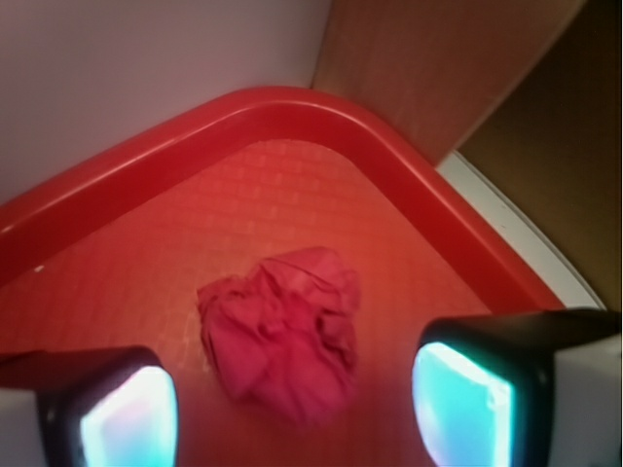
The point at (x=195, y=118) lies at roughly 127 mm from the camera.
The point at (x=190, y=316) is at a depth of 112 mm.
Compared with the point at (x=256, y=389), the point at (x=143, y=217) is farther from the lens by 21 mm.
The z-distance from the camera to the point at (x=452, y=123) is 121 mm.
